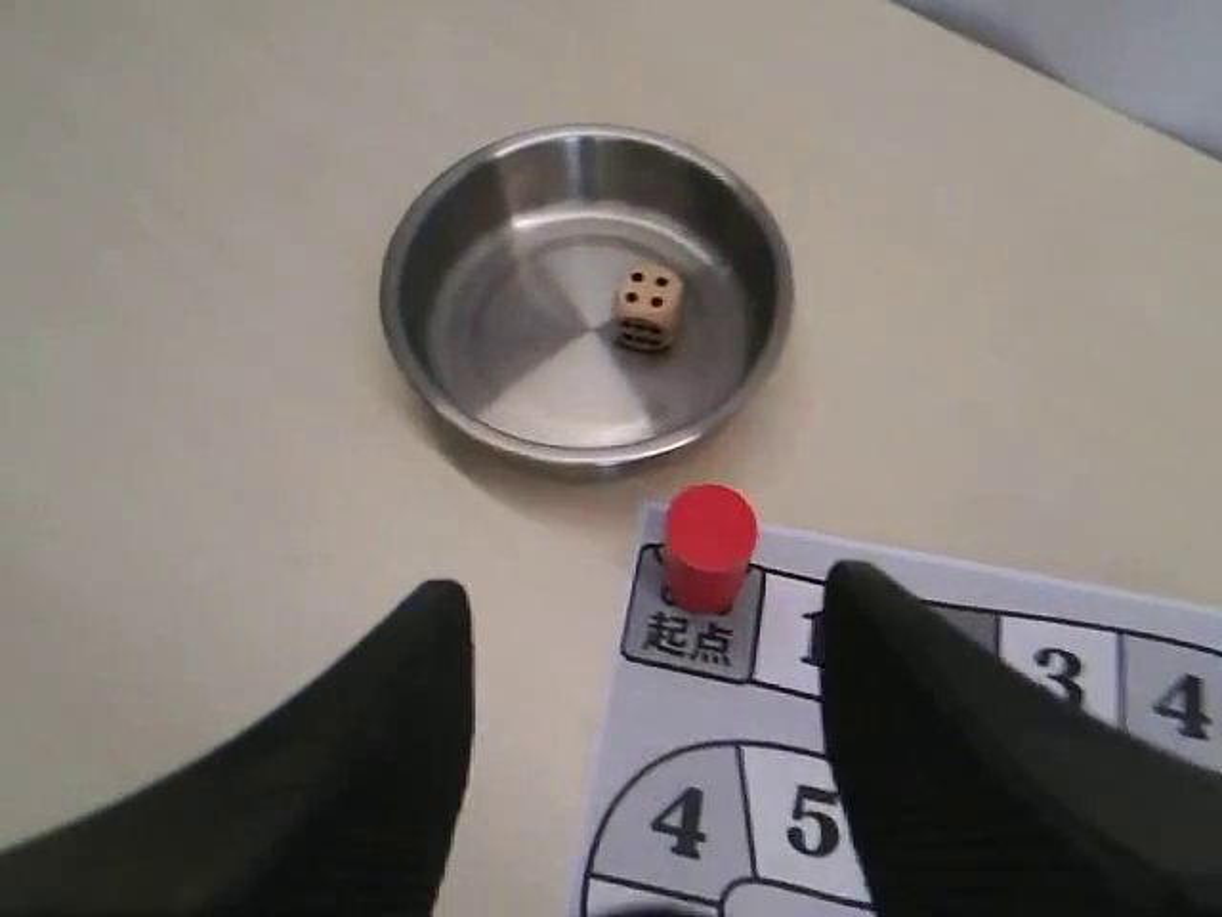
Question: I'd like to know the width of the die @ x=652, y=291.
Answer: 1.1 in

Question: I'd like to know the width of the steel bowl @ x=510, y=256.
Answer: 6.9 in

